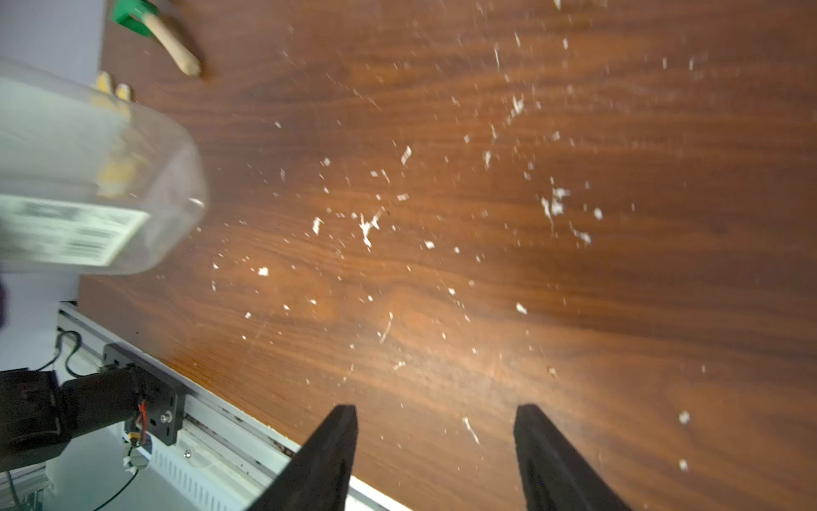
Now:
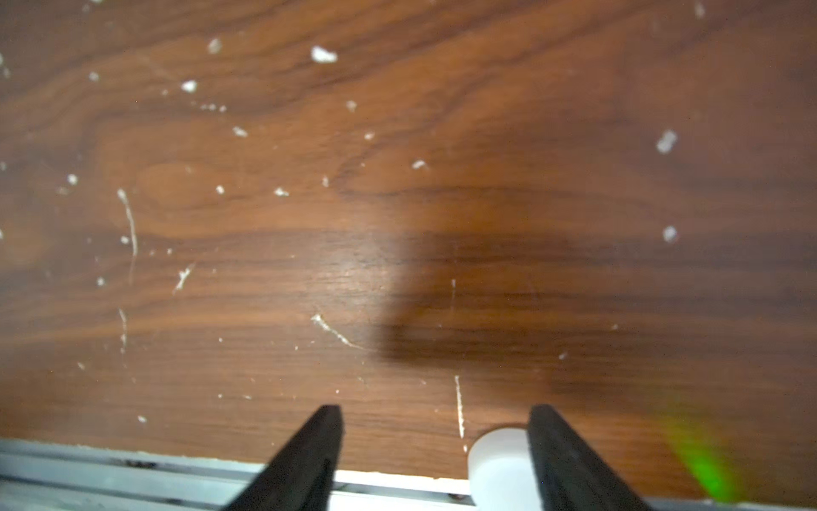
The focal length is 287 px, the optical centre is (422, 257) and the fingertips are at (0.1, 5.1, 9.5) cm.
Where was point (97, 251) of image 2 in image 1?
[360, 332]
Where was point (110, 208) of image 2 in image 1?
[381, 317]
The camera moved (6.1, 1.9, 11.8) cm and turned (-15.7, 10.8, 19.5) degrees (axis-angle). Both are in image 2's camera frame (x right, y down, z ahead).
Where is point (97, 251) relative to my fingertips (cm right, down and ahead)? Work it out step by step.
In image 1: (360, 332)
Lens distortion: small
With the camera's turn undone = (360, 332) rotated by (15.7, -10.8, -19.5) degrees = (321, 280)
Shift in x = 321 - 97 = 224 px
Pixels from centre = 321 - 422 = -101 px
Depth = (focal length * move right - pixels from centre * move ahead) / shift = (287 * 6.1 - (-101) * 11.8) / 224 = (1750.7 - (-1191.8)) / 224 = 2942.5 / 224 = 13.1 cm
Right of the camera = (x - centre x) * depth / focal length = (97 - 422) * 13.1 / 287 = -14.8 cm
Down from the camera = (y - centre y) * depth / focal length = (251 - 257) * 13.1 / 287 = -0.3 cm
From the fingertips = (right, down, depth) - fingertips = (-14.8, -0.3, 13.1) - (0.1, 5.1, 9.5) = (-14.9, -5.4, 3.6) cm
If I closed now, would that point be between the fingertips? no
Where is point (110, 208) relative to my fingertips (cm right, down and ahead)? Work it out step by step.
In image 1: (381, 317)
Lens distortion: small
With the camera's turn undone = (381, 317) rotated by (15.7, -10.8, -19.5) degrees = (336, 259)
Shift in x = 336 - 110 = 226 px
Pixels from centre = 336 - 422 = -86 px
Depth = (focal length * move right - pixels from centre * move ahead) / shift = (287 * 6.1 - (-86) * 11.8) / 226 = (1750.7 - (-1014.8)) / 226 = 2765.5 / 226 = 12.2 cm
Right of the camera = (x - centre x) * depth / focal length = (110 - 422) * 12.2 / 287 = -13.3 cm
Down from the camera = (y - centre y) * depth / focal length = (208 - 257) * 12.2 / 287 = -2.1 cm
From the fingertips = (right, down, depth) - fingertips = (-13.3, -2.1, 12.2) - (0.1, 5.1, 9.5) = (-13.4, -7.2, 2.7) cm
If I closed now, would that point be between the fingertips? no
